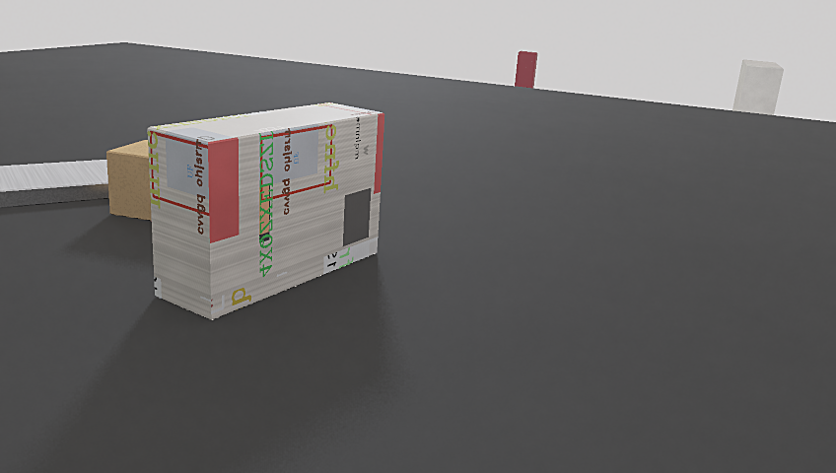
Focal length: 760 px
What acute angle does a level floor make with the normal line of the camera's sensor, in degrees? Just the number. 19
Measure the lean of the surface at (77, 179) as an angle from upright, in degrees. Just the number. 89
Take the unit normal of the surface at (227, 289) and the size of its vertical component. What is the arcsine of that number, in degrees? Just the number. 0
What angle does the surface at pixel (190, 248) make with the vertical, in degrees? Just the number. 0
